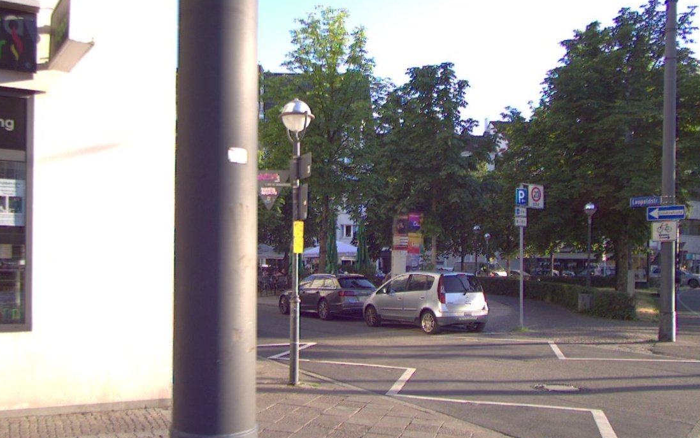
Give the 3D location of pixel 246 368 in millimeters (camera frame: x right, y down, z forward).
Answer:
(-1567, 2181, 9376)

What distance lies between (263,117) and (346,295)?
1689 centimetres

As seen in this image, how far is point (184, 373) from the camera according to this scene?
8.53 m

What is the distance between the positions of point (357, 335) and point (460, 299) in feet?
9.01

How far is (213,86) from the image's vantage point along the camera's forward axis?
101 inches

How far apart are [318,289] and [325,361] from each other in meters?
9.83

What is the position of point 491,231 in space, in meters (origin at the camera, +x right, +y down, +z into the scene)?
(10.59, 1.03, 49.62)

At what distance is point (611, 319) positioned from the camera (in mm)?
19120

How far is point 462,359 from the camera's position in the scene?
1154 centimetres

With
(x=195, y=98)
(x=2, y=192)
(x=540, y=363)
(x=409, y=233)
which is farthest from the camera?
(x=409, y=233)

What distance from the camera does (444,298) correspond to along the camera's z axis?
1553 cm

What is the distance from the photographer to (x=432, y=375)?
952cm

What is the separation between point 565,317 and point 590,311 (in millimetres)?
2791

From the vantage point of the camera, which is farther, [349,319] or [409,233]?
[409,233]

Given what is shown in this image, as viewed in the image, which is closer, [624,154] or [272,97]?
[272,97]

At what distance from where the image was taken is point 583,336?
1523cm

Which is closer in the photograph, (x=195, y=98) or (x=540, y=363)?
(x=195, y=98)

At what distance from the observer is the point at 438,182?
2117cm

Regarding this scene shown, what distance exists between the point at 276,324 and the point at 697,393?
1115 centimetres

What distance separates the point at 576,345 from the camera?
13.5 m

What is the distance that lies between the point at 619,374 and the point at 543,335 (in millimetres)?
5682

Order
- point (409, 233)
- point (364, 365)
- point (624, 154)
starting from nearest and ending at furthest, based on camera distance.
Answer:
point (364, 365) < point (624, 154) < point (409, 233)

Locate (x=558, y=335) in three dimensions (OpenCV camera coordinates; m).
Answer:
(4.93, 2.70, 15.60)
